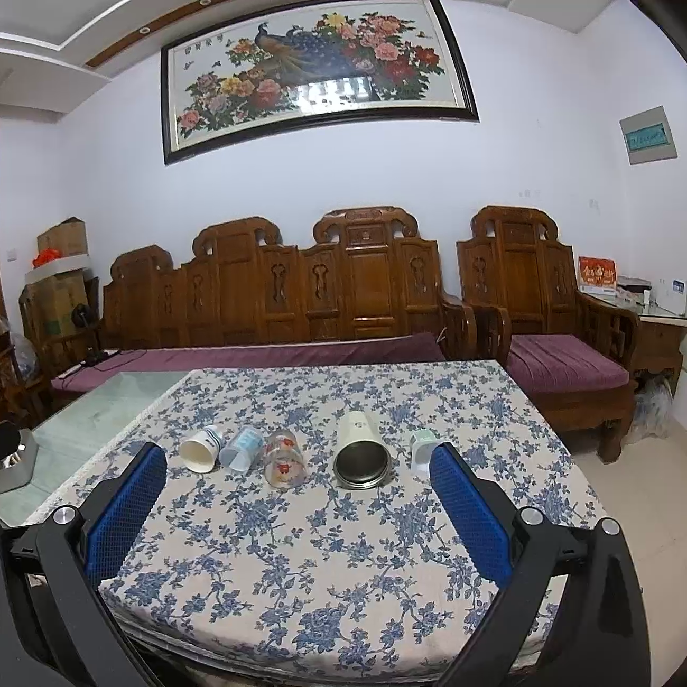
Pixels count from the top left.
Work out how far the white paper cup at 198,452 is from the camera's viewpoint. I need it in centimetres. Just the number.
55

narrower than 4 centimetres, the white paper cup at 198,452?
Nope

